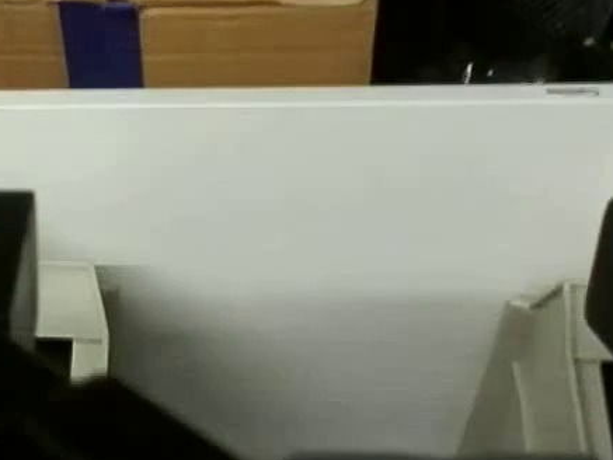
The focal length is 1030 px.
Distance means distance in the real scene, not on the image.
est. distance the spot at x=274, y=260 to the spot at x=495, y=229:
12.0 centimeters.
range to the spot at x=369, y=417:
68.4 centimeters.
front-most of the spot at x=257, y=239, the spot at x=445, y=425:
The spot at x=257, y=239.
the spot at x=495, y=229 depth:
58.4 centimeters.
viewer distance to the spot at x=272, y=337:
63.3 centimeters.
depth of the spot at x=274, y=260:
59.2 centimeters.
